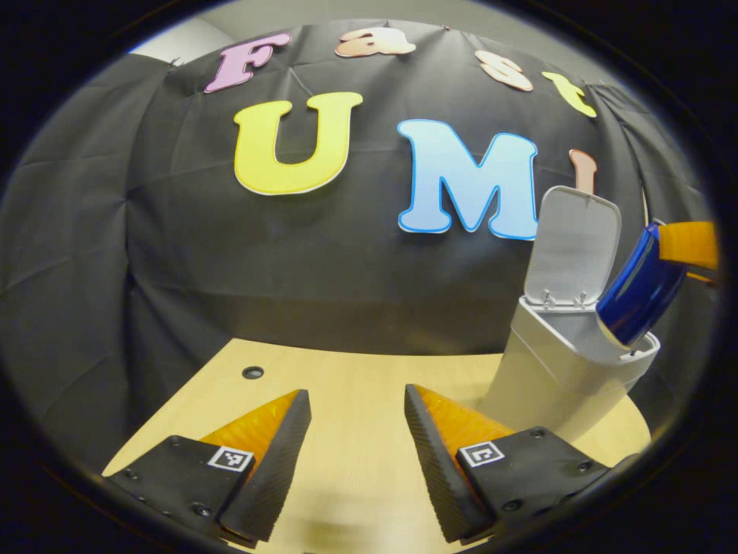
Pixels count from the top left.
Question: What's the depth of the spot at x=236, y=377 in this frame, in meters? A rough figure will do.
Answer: Depth: 0.51 m.

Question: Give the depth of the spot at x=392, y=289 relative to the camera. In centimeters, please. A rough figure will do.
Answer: Depth: 58 cm.

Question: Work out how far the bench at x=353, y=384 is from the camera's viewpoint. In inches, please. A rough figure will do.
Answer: Roughly 21 in.

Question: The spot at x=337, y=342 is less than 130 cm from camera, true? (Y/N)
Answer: Y

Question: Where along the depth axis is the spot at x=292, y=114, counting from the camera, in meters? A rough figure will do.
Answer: Roughly 0.46 m.

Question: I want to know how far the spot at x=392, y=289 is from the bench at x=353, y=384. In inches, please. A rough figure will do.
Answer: Best guess: 11 in.

